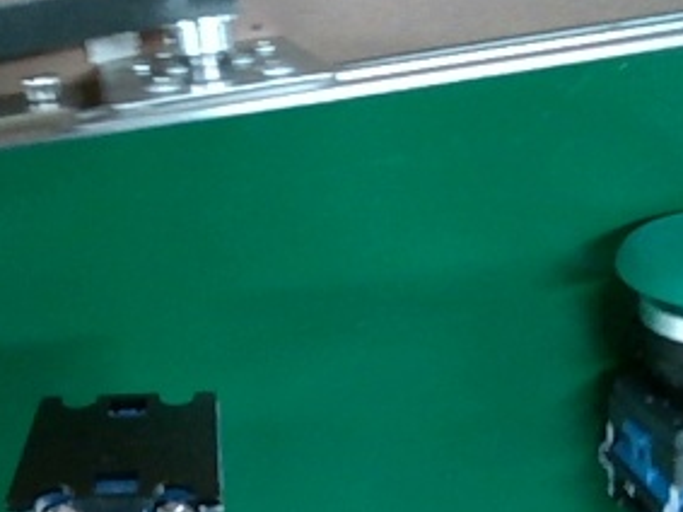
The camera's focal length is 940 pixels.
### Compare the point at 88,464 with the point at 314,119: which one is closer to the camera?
the point at 88,464

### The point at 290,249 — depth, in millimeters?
207 millimeters

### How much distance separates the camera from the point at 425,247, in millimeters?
215 millimeters

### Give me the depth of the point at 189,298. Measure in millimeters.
204 millimeters

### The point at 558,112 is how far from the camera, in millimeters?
213 millimeters

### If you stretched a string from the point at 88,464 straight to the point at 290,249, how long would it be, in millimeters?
84 millimeters

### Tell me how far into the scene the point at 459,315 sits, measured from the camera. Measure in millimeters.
224 millimeters

